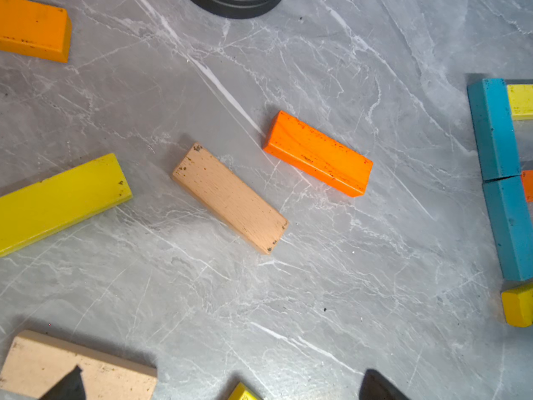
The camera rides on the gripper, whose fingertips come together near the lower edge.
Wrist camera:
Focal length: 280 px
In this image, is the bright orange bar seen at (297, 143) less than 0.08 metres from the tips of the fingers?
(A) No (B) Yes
(A)
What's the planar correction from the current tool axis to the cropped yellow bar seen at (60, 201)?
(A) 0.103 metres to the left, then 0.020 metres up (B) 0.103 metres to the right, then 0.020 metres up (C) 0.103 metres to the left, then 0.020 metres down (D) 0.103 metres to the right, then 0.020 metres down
(A)
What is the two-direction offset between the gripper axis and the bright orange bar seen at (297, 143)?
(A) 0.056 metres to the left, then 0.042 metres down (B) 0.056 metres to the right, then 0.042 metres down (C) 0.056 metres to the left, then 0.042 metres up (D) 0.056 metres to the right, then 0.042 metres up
(D)
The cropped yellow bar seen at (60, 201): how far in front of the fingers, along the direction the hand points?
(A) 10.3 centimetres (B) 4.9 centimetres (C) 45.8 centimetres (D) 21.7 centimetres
(A)
